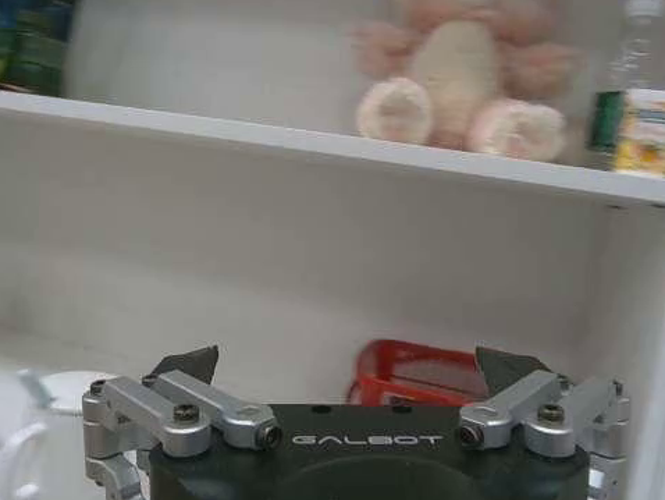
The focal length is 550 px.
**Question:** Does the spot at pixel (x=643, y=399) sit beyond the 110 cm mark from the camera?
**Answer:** No

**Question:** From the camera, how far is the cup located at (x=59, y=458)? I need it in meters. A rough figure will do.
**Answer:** 0.43

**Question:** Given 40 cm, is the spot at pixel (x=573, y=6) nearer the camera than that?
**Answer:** No

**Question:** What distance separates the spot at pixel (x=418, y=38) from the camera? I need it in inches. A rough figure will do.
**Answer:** 24

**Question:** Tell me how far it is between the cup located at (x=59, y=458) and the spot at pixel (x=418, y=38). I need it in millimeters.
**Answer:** 538

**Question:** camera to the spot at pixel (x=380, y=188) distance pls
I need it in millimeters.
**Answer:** 718

